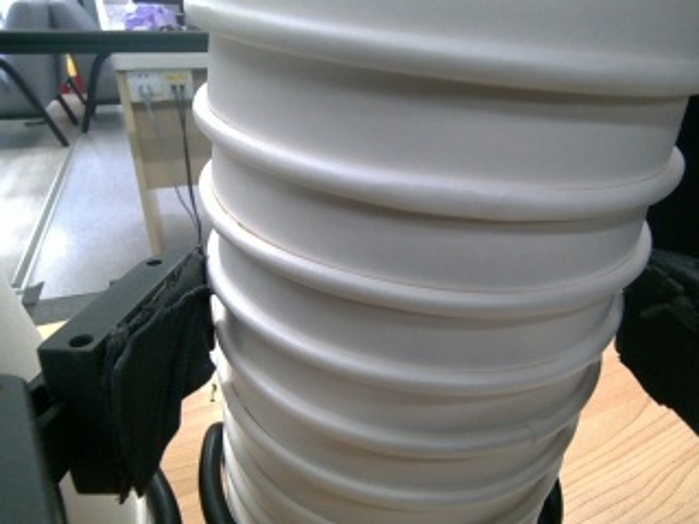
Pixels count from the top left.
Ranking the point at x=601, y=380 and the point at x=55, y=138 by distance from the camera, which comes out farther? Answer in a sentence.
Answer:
My answer is the point at x=55, y=138.
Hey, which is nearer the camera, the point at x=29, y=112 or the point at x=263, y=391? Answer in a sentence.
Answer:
That's the point at x=263, y=391.
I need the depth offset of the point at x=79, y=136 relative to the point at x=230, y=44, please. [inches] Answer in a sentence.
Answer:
The point at x=79, y=136 sits 117.5 inches further back.
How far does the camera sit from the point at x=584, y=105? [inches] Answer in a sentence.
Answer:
It's roughly 1.9 inches from the lens.
